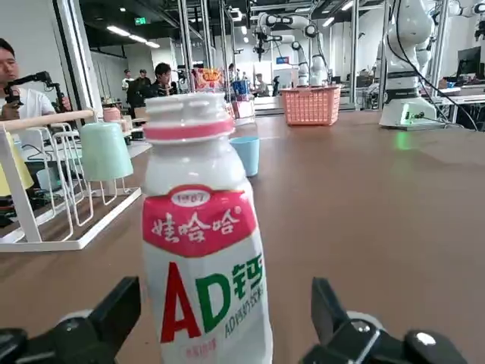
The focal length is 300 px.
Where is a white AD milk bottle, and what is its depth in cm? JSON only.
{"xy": [206, 242], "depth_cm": 11.2}
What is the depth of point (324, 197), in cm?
52.8
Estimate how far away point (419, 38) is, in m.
1.00
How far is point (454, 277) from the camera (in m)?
0.30
